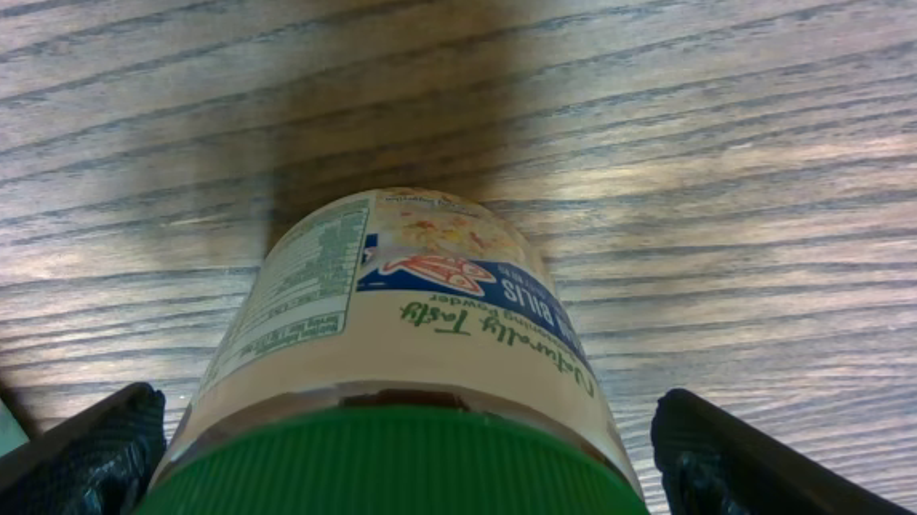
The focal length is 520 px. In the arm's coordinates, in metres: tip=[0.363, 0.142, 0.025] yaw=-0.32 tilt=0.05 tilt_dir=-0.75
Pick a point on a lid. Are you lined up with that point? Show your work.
Lid: at (348, 459)
Where the gripper would land: (416, 315)
Offset right in the image ≈ -0.009 m
Offset up in the image ≈ 0.027 m, after correcting for the viewing angle (in raw pixels, the point is below the landing spot)
Image right, in the arm's axes = (cos(yaw), sin(yaw)) = (cos(-0.32), sin(-0.32)) = (0.949, -0.315)
Image up, in the arm's axes = (-sin(yaw), cos(yaw)) = (0.315, 0.949)
Move = offset right × image right + offset up × image up = -0.009 × (0.949, -0.315) + 0.027 × (0.315, 0.949) = (0.000, 0.028) m
Goal = tip + move = (0.363, 0.142) + (0.000, 0.028) = (0.363, 0.170) m
Distance to move = √(0.000² + 0.028²) = 0.028 m
Lined up (within 0.02 m)? 0.028 ≥ 0.02, so no
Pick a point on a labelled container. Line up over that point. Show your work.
Labelled container: at (400, 397)
Where the gripper would land: (416, 315)
Offset right in the image ≈ -0.003 m
Offset up in the image ≈ 0.028 m, after correcting for the viewing angle (in raw pixels, the point is below the landing spot)
Image right, in the arm's axes = (cos(yaw), sin(yaw)) = (cos(-0.32), sin(-0.32)) = (0.949, -0.315)
Image up, in the arm's axes = (-sin(yaw), cos(yaw)) = (0.315, 0.949)
Move = offset right × image right + offset up × image up = -0.003 × (0.949, -0.315) + 0.028 × (0.315, 0.949) = (0.006, 0.028) m
Goal = tip + move = (0.363, 0.142) + (0.006, 0.028) = (0.369, 0.170) m
Distance to move = √(0.006² + 0.028²) = 0.029 m
Already lined up (within 0.02 m)? 0.029 ≥ 0.02, so no
